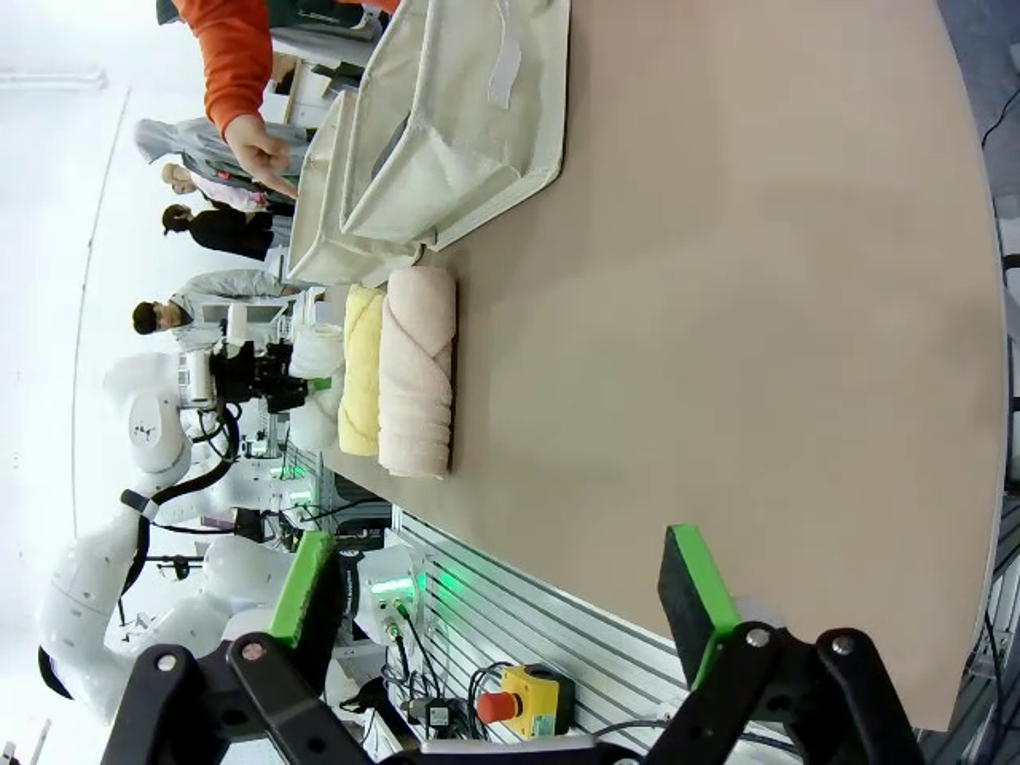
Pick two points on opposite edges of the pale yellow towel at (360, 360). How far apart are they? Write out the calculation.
True size: about 21.4 cm
Edges: (357, 455), (363, 287)
Size in the image = sqrt((363 - 357)^2 + (455 - 287)^2) = 168 px
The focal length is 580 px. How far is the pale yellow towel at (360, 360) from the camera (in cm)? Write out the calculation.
Depth = focal length * true size / size in the image = 580 * 21.4 / 168 = 73.9 cm
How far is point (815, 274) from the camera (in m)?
0.245
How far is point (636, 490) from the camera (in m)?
0.348
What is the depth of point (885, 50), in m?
0.199
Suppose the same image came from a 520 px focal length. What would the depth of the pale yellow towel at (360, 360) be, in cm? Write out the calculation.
Depth = focal length * true size / size in the image = 520 * 21.4 / 168 = 66.2 cm
